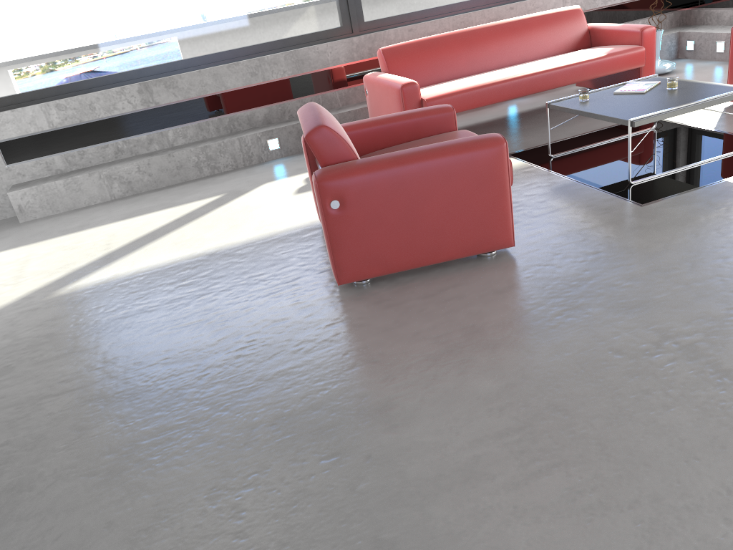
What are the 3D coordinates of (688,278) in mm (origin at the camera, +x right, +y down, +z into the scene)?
(1524, 15, 3007)

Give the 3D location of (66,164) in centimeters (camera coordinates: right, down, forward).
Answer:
(-293, -108, 620)

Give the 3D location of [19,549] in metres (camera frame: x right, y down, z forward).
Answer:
(-1.18, 0.93, 2.16)

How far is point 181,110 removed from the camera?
250 inches

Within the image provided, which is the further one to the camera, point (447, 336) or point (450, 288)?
point (450, 288)

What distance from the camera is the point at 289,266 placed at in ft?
13.0

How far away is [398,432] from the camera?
2.37m

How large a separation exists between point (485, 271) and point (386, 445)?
141 centimetres

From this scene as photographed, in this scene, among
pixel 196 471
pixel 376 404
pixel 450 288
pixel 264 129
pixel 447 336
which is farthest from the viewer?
pixel 264 129

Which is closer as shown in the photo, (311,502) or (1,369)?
(311,502)

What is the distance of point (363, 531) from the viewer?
6.48 ft

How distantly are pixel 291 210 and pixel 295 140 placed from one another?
1820 millimetres

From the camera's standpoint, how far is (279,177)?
586 centimetres

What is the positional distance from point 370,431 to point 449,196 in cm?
145

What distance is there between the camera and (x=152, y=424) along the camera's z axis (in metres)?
2.68

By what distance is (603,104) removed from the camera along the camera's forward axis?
178 inches

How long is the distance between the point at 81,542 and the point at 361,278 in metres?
1.86

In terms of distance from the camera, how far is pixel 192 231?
487 centimetres

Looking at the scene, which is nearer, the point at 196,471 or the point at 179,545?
the point at 179,545

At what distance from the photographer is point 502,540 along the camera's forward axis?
6.09ft

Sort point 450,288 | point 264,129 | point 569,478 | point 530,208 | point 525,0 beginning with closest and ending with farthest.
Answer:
point 569,478, point 450,288, point 530,208, point 264,129, point 525,0

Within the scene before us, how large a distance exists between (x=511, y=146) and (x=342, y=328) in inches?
120

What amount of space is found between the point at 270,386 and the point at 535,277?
1457 millimetres
